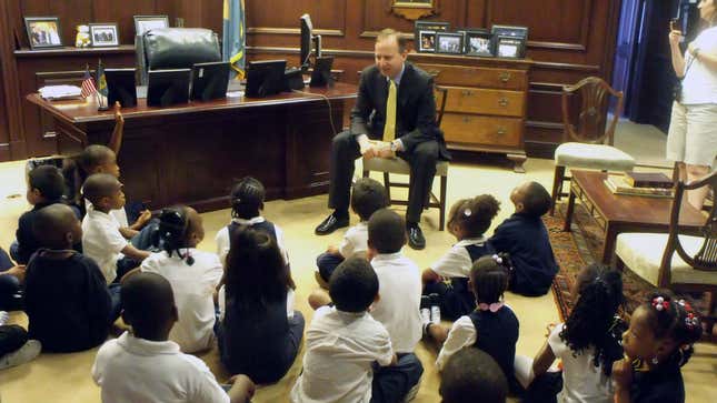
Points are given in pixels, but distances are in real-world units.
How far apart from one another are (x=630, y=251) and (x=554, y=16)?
11.9 feet

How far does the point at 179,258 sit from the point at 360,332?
0.88 meters

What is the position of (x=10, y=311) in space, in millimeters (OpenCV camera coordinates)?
(-1586, 502, 3137)

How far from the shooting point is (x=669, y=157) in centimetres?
449

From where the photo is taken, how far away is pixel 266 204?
4.73m

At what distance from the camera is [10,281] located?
3.04 metres

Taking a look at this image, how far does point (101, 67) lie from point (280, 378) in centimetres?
247

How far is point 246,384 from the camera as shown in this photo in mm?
2318

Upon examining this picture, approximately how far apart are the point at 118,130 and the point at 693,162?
137 inches

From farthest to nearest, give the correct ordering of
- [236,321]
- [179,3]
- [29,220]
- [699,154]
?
[179,3] > [699,154] > [29,220] > [236,321]

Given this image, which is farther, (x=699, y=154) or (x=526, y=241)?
(x=699, y=154)

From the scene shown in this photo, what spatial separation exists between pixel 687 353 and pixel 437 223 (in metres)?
2.50

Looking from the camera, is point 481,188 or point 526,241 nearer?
point 526,241

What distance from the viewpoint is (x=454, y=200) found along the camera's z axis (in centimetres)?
498

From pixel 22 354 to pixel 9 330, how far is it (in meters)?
0.11

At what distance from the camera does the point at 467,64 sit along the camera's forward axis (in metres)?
5.85

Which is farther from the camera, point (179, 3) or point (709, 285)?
point (179, 3)

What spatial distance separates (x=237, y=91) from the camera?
4.86 metres

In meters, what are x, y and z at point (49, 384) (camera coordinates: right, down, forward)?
(-1.17, 0.69, 2.59)

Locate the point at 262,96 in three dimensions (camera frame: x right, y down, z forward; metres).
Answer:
(-0.64, -0.71, 4.64)

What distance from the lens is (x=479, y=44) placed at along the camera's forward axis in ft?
19.5

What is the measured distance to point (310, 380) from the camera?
2.20 metres

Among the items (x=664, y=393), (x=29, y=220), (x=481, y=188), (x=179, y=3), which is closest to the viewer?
(x=664, y=393)
